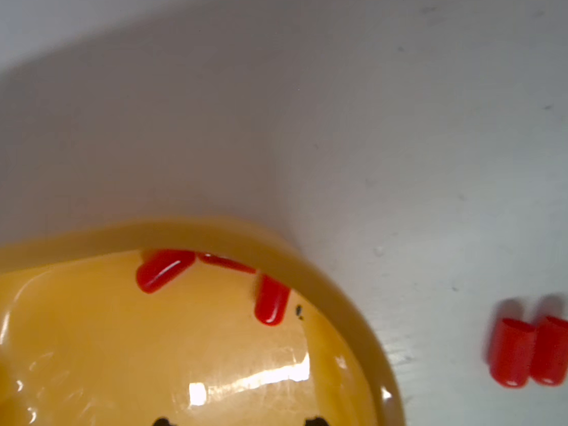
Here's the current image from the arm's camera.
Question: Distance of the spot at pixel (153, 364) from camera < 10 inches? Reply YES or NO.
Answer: YES

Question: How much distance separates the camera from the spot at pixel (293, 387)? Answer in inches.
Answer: 5.7 inches or so.

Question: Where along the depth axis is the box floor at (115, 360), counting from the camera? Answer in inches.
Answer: About 5.4 inches from the camera.

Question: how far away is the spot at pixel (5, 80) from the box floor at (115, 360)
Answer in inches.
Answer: It's about 4.5 inches.

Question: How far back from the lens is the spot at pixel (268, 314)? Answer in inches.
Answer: Looks like 5.0 inches.

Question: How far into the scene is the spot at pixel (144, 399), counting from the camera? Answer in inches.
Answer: Approximately 5.6 inches.

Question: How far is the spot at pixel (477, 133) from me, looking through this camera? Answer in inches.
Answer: Close to 5.2 inches.

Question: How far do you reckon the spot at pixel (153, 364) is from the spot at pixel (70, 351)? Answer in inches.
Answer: Estimated: 1.5 inches.

